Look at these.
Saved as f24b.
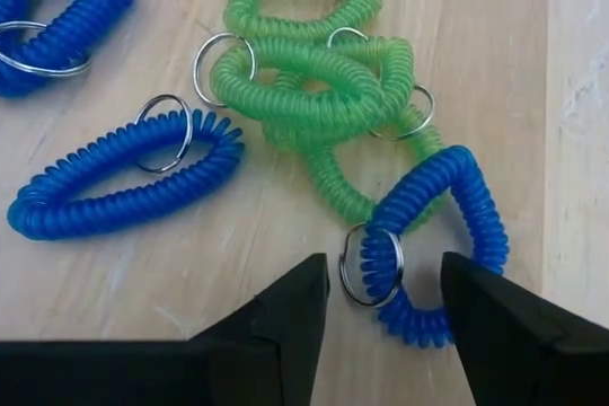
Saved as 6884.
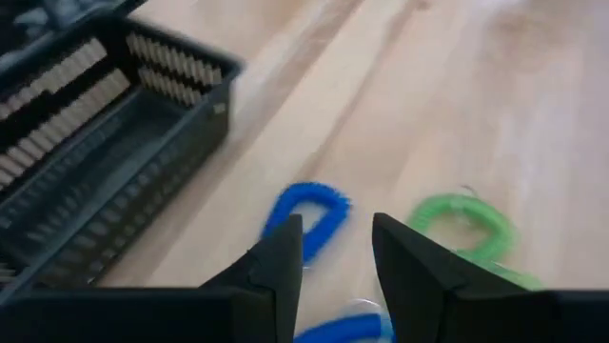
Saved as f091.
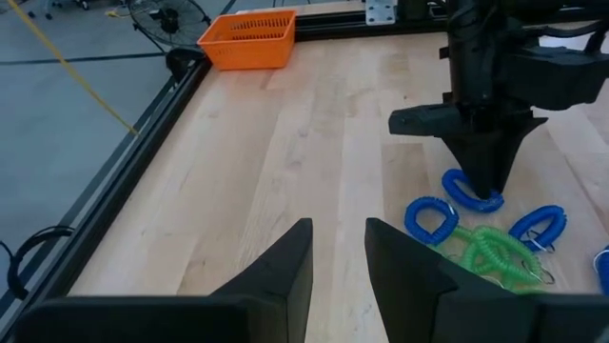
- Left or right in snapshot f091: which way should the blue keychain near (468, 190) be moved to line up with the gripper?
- left
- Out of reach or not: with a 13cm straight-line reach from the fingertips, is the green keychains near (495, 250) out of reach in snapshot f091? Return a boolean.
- true
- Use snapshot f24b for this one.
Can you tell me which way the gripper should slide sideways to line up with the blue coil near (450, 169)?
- right
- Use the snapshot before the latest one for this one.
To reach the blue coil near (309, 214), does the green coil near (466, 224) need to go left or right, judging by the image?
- left
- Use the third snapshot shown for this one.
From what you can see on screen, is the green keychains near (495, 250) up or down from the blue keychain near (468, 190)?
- down
